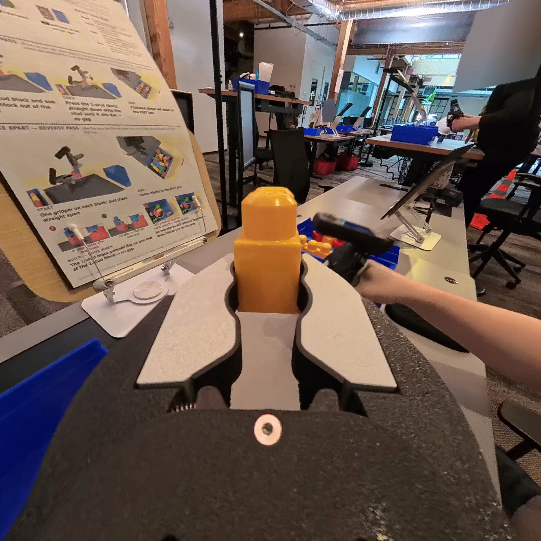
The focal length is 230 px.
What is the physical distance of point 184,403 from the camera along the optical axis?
0.211ft

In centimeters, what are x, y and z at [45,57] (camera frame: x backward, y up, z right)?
(-30.1, 28.3, -29.8)

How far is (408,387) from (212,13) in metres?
2.269

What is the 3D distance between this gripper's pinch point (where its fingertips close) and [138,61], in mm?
489

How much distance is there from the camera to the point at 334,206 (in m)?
1.224

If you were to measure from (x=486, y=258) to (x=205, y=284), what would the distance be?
243.9 centimetres

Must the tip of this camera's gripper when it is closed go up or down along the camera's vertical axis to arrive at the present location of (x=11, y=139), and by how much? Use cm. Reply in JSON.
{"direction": "up", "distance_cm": 14.8}

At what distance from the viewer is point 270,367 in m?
0.410

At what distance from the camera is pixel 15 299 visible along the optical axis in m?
1.401

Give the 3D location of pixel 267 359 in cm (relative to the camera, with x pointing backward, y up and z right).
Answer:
(-42.3, -16.5, -0.6)

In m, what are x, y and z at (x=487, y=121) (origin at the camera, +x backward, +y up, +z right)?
(-1.488, 0.980, 1.426)

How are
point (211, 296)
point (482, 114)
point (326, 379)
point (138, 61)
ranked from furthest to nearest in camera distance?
point (482, 114), point (138, 61), point (211, 296), point (326, 379)

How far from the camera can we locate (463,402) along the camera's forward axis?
0.391 m

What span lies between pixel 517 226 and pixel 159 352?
255.0cm

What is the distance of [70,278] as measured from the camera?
32.0cm

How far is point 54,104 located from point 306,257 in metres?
0.413

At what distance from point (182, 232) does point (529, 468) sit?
154.4cm

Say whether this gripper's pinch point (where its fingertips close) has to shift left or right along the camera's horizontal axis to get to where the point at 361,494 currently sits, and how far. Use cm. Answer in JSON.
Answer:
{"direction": "right", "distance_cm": 1.7}

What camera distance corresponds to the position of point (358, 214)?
1.170 meters

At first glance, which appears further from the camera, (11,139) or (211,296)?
(11,139)

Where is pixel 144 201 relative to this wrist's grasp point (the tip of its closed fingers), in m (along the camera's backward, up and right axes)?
(-0.249, 0.113, -0.217)

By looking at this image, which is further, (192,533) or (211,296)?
(211,296)

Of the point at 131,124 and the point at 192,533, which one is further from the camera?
the point at 131,124

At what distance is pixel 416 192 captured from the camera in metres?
0.798

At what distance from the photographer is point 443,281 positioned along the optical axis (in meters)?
0.690

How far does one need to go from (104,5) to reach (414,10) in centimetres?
617.1

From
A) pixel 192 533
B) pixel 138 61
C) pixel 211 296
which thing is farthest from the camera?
pixel 138 61
